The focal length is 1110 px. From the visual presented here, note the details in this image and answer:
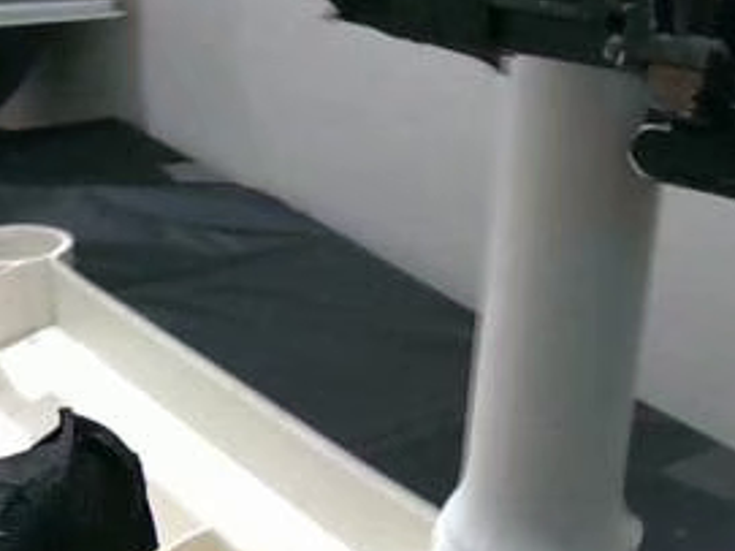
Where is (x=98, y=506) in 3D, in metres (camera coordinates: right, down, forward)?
(-0.022, 0.019, 0.093)

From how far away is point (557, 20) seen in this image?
18.9 cm

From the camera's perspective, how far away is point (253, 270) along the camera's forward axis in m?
0.590

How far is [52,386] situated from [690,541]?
251 millimetres

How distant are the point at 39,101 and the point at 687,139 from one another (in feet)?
2.597

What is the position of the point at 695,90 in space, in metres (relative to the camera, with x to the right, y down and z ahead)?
(0.053, -0.030, 0.177)

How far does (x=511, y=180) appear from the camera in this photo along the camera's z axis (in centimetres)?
24.1

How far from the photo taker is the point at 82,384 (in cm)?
44.8

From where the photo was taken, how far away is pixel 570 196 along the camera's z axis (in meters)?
0.231

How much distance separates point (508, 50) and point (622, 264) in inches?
2.52

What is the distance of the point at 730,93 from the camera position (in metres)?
0.176

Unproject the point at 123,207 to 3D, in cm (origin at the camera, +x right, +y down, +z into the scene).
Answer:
(-14.7, -4.1, 68.0)

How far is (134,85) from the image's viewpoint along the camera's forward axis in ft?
2.804

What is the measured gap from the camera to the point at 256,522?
1.203ft

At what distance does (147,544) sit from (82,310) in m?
0.387

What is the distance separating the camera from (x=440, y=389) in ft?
1.532

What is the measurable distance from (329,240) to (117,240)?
4.66 inches
